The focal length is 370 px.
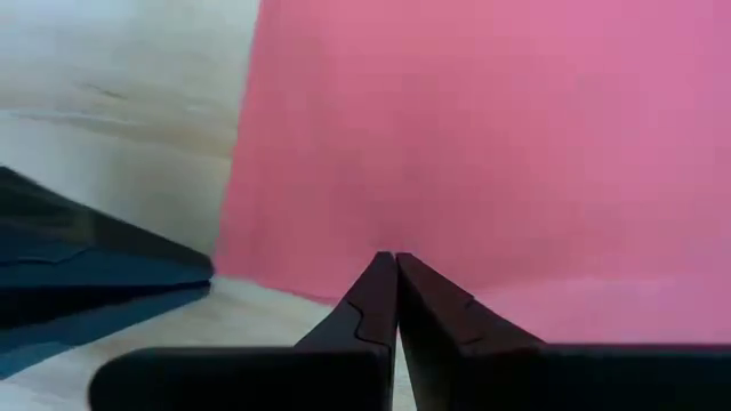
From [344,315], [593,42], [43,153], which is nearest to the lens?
[344,315]

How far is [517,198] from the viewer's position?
0.116m

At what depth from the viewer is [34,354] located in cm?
9.7

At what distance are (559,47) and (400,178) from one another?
60 mm

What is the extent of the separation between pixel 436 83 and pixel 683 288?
0.099m

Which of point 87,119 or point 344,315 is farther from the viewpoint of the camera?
point 87,119

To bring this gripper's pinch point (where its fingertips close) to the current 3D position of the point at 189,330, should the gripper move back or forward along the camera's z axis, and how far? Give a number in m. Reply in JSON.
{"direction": "forward", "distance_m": 0.025}

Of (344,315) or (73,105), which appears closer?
(344,315)

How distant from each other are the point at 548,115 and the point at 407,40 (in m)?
0.049

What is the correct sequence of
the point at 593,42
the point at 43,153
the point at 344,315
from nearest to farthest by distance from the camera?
the point at 344,315 → the point at 593,42 → the point at 43,153

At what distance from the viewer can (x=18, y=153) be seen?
13.4cm

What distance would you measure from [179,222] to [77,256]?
0.112ft

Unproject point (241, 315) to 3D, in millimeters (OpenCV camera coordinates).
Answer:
(-44, 38, 131)

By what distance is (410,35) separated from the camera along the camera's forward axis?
0.371ft

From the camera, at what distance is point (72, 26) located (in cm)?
12.4

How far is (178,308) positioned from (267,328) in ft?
0.111

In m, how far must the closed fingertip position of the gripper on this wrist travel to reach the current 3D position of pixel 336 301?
0.031

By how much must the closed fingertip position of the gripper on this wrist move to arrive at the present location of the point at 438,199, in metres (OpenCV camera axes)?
(0.013, -0.021, 0.010)

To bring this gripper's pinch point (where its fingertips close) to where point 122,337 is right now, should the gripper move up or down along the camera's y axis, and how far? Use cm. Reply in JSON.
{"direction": "down", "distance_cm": 3.0}

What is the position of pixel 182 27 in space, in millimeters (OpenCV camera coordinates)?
(-58, -58, 117)

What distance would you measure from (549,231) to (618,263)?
0.023m

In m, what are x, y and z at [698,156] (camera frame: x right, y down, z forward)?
(0.097, -0.015, 0.107)

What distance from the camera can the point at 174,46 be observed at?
0.389 feet

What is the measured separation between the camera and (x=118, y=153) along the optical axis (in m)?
0.128

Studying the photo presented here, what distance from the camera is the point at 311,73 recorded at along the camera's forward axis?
0.119 meters

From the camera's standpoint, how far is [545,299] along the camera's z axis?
0.391ft

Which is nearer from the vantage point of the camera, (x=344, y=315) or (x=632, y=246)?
(x=344, y=315)
